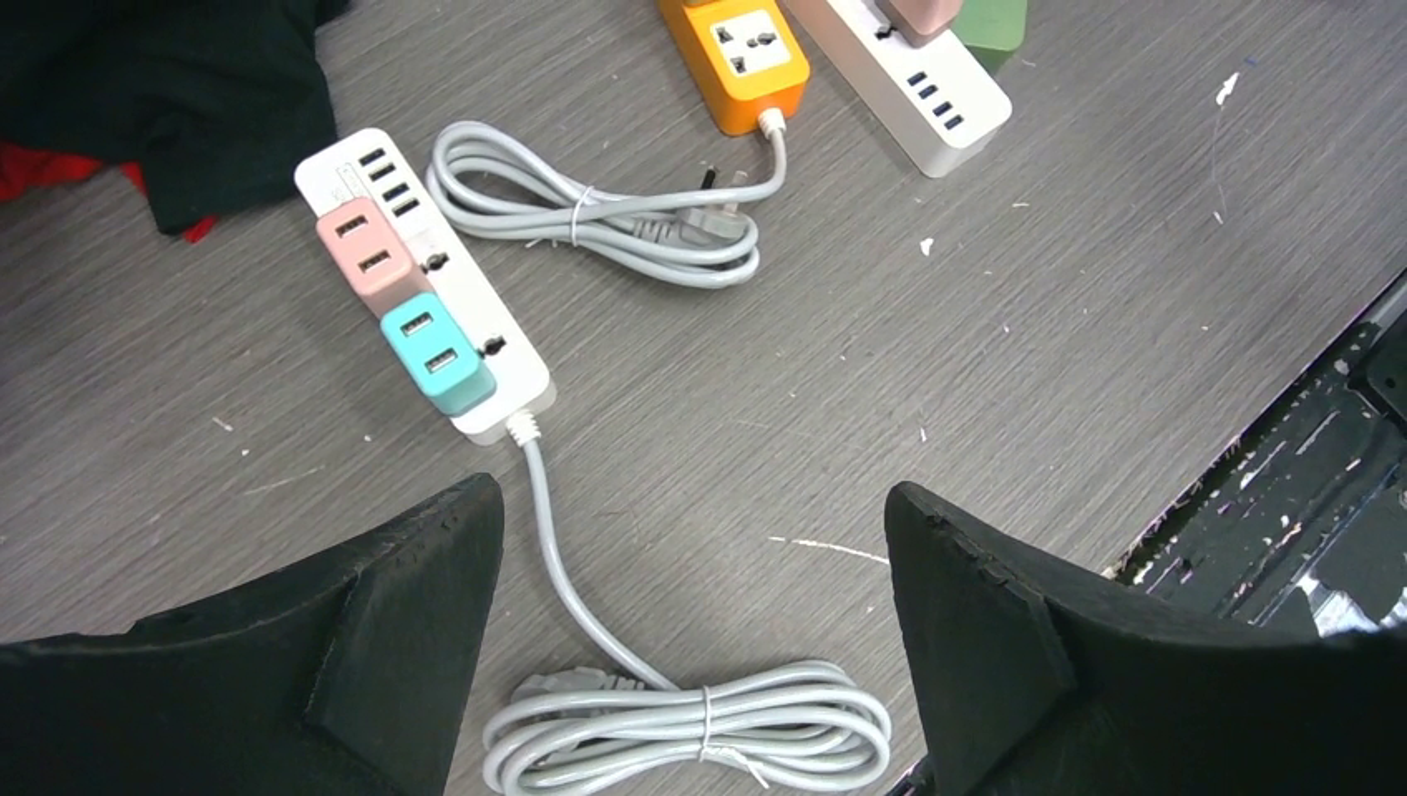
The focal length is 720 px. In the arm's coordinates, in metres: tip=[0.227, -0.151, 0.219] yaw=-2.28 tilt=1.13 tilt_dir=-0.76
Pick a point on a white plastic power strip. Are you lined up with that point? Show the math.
White plastic power strip: pixel (344, 173)
Spot straight below the gripper: (657, 546)
Error right in the image ≈ -0.152 m
Error up in the image ≈ 0.170 m
Image right, in the arm's axes = (cos(yaw), sin(yaw)) = (cos(-2.28), sin(-2.28)) = (-0.651, -0.759)
Image up, in the arm's axes = (-sin(yaw), cos(yaw)) = (0.759, -0.651)
Move = error right × image right + error up × image up = -0.152 × (-0.651, -0.759) + 0.170 × (0.759, -0.651) = (0.228, 0.005) m
Target = tip + move = (0.227, -0.151) + (0.228, 0.005) = (0.455, -0.146) m
Length of the move = √(0.228² + 0.005²) = 0.228 m
Lined up (within 0.02 m)? 0.228 ≥ 0.02, so no
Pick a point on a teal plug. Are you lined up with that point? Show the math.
Teal plug: pixel (422, 332)
Spot straight below the gripper: (657, 546)
Error right in the image ≈ -0.096 m
Error up in the image ≈ 0.077 m
Image right, in the arm's axes = (cos(yaw), sin(yaw)) = (cos(-2.28), sin(-2.28)) = (-0.651, -0.759)
Image up, in the arm's axes = (-sin(yaw), cos(yaw)) = (0.759, -0.651)
Move = error right × image right + error up × image up = -0.096 × (-0.651, -0.759) + 0.077 × (0.759, -0.651) = (0.121, 0.023) m
Target = tip + move = (0.227, -0.151) + (0.121, 0.023) = (0.348, -0.128) m
Length of the move = √(0.121² + 0.023²) = 0.123 m
Lined up (within 0.02 m)? 0.123 ≥ 0.02, so no
